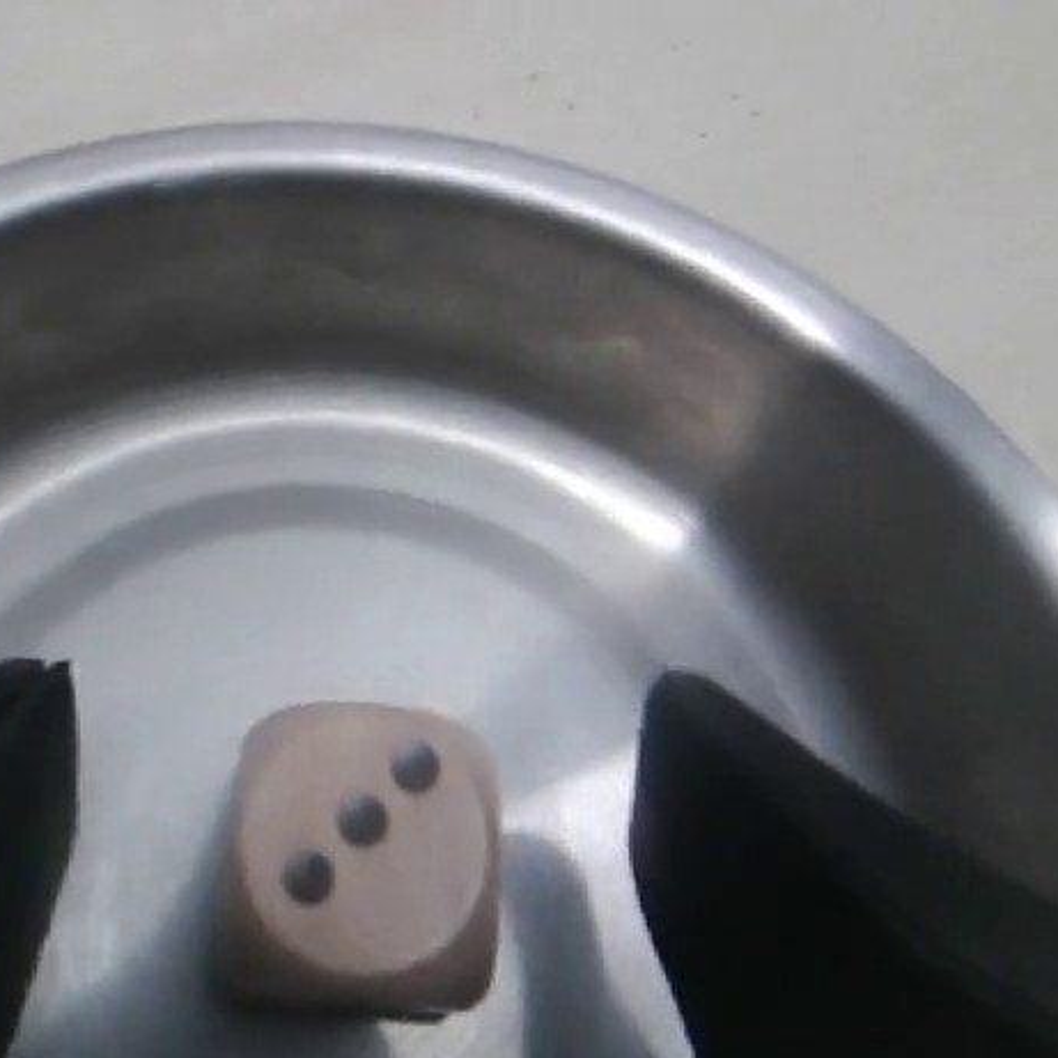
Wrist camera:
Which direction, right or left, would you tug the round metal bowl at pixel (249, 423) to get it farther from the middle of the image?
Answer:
Left
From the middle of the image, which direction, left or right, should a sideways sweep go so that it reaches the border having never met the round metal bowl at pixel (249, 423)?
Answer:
Right
